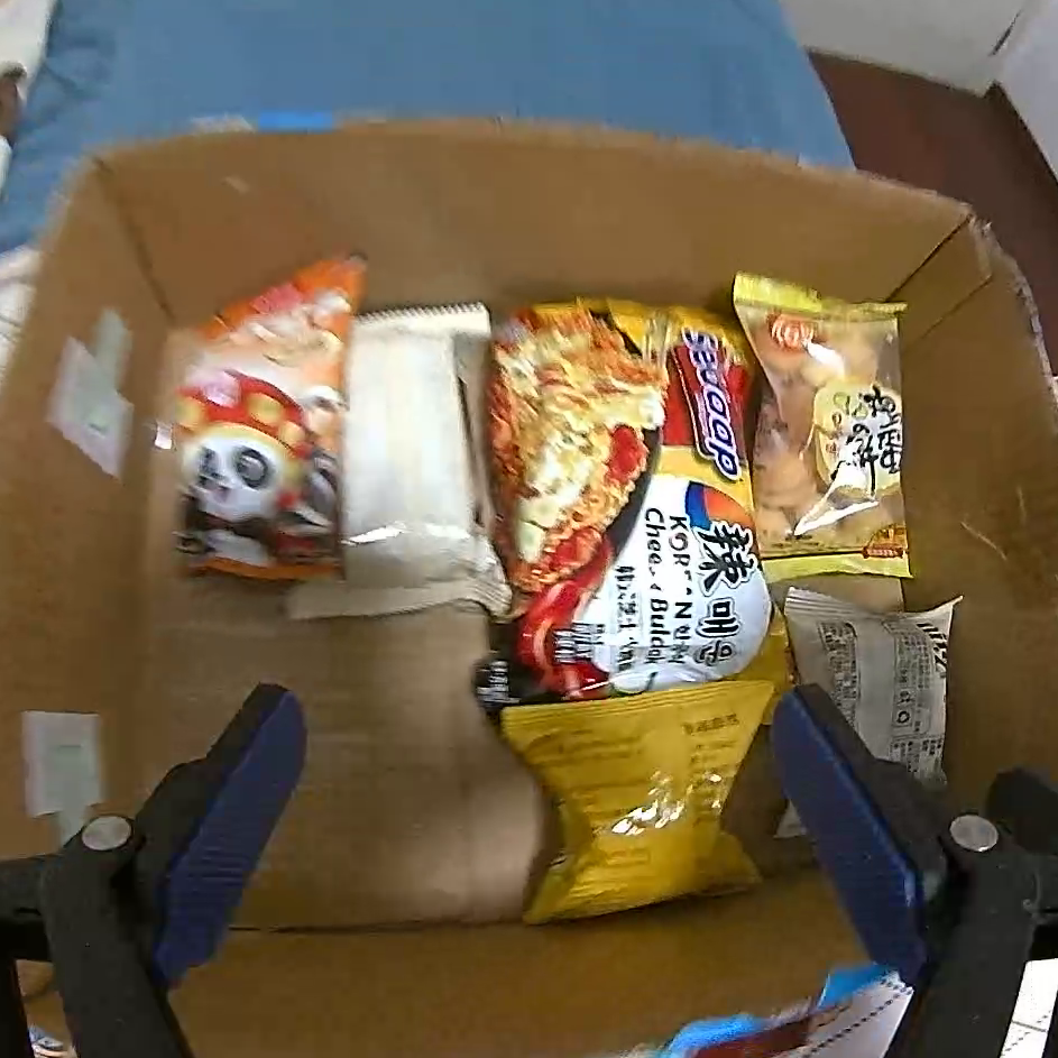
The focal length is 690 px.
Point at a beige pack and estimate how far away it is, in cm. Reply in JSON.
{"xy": [407, 459], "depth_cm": 21.3}
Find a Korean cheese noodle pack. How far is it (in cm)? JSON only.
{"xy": [621, 504], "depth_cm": 22.1}
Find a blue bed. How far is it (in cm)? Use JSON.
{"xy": [419, 10], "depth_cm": 74.9}
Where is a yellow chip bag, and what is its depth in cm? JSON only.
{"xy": [643, 807], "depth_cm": 18.6}
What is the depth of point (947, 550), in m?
0.243
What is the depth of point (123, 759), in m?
0.181
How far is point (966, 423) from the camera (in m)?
0.232
